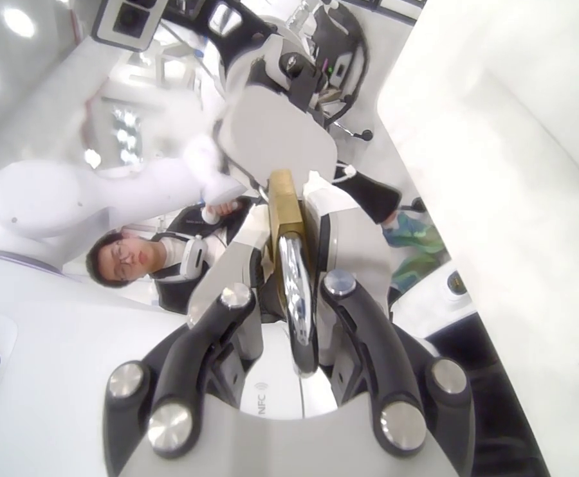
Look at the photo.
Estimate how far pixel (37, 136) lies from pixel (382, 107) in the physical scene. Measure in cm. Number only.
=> 471.4
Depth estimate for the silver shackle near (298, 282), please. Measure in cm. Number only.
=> 9.7
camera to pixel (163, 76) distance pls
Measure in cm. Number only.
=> 448.5
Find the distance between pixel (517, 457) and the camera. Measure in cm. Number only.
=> 52.2
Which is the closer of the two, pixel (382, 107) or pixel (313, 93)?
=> pixel (313, 93)
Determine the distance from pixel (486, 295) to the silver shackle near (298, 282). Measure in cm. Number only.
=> 25.7
